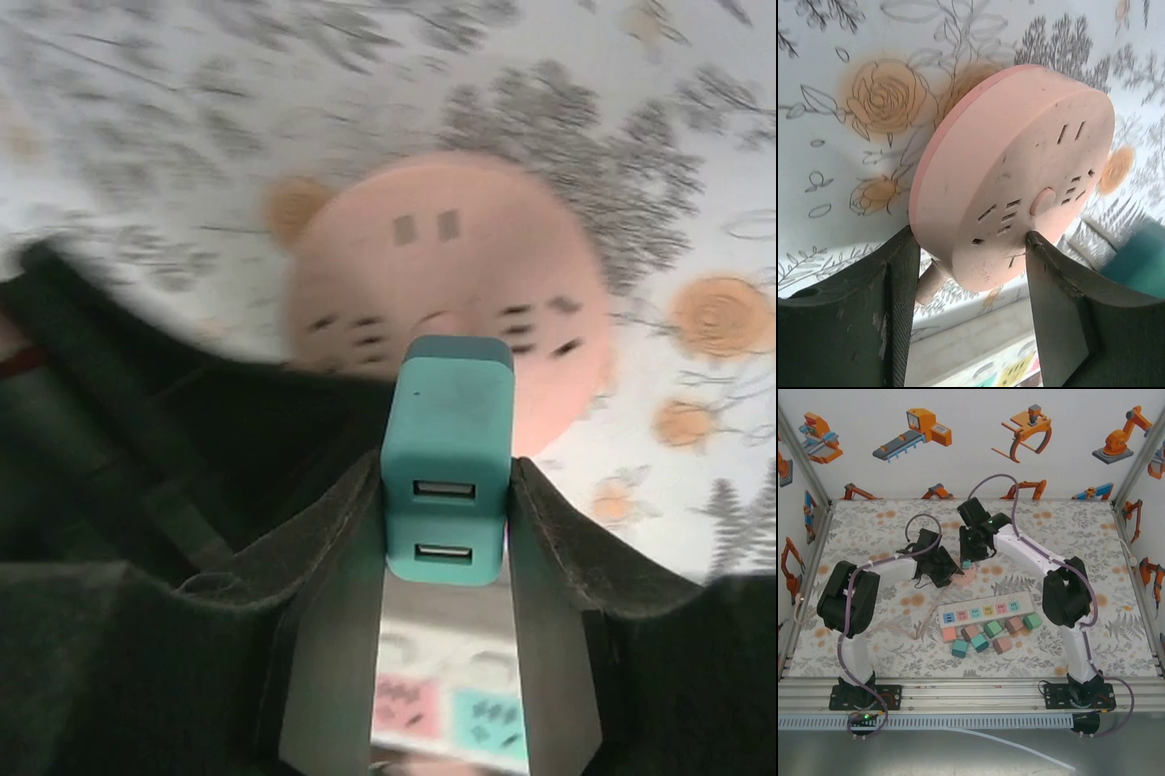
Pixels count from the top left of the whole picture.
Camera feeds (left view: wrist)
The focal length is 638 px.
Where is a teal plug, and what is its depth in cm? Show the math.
Location: (445, 437)
Edges: (380, 458), (509, 463)
Apparent span = sqrt((509 - 380)^2 + (463 - 458)^2) = 129 px
Physical span: about 2.6 cm
Distance = focal length * physical span / apparent span = 638 * 2.6 / 129 = 12.9 cm
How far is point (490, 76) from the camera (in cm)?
19.4
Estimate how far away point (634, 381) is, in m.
0.220
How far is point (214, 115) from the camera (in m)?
0.221
